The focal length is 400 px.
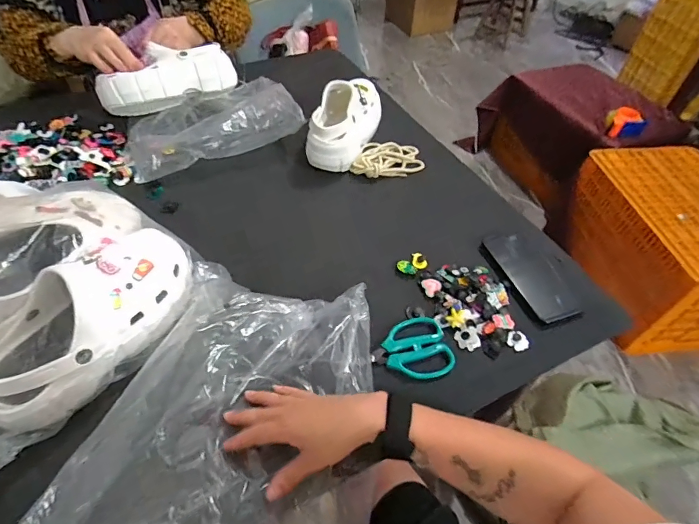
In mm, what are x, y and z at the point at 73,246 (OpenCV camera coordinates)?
(-310, -18, 453)

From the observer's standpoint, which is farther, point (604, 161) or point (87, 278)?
point (604, 161)

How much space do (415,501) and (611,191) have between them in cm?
124.8

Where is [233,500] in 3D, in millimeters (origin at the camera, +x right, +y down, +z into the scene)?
(-115, 238, 401)

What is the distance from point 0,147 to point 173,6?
1.798 ft

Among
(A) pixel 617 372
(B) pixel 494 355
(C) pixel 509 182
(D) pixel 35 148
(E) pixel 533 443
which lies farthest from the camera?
(C) pixel 509 182

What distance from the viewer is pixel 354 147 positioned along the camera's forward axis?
760 mm

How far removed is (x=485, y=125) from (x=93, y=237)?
1934 millimetres

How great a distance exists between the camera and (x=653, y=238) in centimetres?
123.2

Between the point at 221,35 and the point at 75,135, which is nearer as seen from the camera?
the point at 75,135

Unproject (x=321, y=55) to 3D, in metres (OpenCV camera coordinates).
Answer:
(-0.076, -0.551, 1.071)

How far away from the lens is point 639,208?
4.265 feet

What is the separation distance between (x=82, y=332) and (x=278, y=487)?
263 millimetres

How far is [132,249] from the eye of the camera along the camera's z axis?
19.88 inches

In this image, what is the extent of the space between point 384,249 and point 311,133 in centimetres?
34.8

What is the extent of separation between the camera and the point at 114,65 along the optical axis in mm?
754

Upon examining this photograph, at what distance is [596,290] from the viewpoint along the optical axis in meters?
0.621

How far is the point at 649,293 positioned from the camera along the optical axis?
1351mm

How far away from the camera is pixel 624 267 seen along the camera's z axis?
140.8 cm

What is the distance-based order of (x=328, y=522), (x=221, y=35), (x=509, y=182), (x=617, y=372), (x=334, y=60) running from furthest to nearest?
(x=509, y=182) > (x=617, y=372) > (x=334, y=60) > (x=221, y=35) > (x=328, y=522)

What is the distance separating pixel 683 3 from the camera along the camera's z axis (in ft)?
6.616

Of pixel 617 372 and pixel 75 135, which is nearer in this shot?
pixel 75 135

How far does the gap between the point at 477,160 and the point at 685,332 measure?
3.662ft
